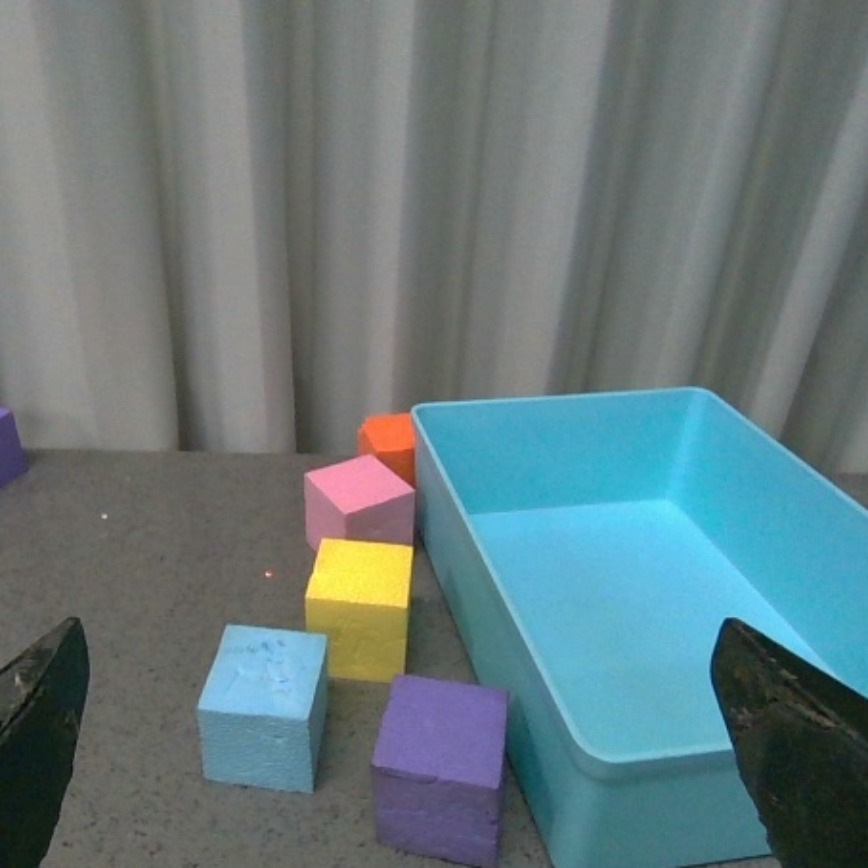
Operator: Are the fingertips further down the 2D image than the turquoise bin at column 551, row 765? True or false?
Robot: False.
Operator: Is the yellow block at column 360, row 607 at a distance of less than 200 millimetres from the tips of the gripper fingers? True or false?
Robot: False.
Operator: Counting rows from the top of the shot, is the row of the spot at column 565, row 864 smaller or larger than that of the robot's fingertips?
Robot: Larger.
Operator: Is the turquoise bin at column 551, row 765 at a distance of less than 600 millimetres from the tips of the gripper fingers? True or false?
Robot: True.
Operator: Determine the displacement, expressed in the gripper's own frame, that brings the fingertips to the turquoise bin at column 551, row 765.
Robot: Right: 95 millimetres, then down: 217 millimetres, then forward: 153 millimetres.
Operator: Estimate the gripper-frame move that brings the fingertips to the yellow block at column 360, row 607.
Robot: Right: 13 millimetres, then down: 215 millimetres, then forward: 259 millimetres.
